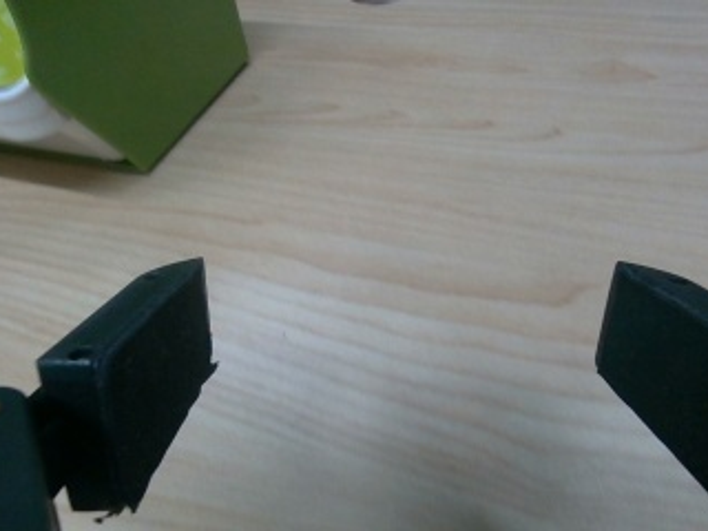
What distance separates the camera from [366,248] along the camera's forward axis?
196 mm

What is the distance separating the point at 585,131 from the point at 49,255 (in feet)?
0.84

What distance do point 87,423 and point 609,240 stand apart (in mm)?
186

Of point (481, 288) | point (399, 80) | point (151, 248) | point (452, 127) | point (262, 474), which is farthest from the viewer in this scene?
point (399, 80)

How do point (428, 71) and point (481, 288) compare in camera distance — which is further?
point (428, 71)

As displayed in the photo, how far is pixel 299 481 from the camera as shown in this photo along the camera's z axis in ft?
0.46

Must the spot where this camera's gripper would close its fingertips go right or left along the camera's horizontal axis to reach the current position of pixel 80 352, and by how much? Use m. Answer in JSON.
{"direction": "left", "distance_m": 0.044}

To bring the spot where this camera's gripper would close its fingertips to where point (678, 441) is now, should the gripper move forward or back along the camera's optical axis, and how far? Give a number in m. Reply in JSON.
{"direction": "back", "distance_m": 0.038}

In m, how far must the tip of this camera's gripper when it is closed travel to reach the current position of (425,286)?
0.07

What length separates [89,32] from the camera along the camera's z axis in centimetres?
19.2

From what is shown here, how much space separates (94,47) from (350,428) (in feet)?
0.59

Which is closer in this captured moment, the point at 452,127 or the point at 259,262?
the point at 259,262

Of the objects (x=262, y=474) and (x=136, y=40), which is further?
(x=136, y=40)

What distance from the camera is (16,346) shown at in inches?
7.07

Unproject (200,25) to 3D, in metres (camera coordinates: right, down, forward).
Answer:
(-0.083, -0.129, 0.257)

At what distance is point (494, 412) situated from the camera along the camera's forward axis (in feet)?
0.48

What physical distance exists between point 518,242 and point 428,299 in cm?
4.6

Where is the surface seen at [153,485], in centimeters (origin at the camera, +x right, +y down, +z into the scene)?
(-5.9, 6.5, 14.2)

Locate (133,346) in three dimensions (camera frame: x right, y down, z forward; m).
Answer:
(-0.030, 0.011, 0.066)

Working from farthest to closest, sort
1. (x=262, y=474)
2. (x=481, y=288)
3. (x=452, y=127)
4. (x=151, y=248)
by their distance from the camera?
1. (x=452, y=127)
2. (x=151, y=248)
3. (x=481, y=288)
4. (x=262, y=474)

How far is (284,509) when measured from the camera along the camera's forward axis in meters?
0.13

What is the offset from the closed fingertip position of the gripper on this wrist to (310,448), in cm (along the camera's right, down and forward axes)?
(-2.2, 4.9, 3.2)

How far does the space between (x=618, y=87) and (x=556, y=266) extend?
13.8 cm

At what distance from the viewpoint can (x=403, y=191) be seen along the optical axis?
0.22 m

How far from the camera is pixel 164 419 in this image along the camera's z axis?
0.240 feet

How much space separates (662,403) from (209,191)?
0.661ft

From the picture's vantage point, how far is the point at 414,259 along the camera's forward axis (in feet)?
0.62
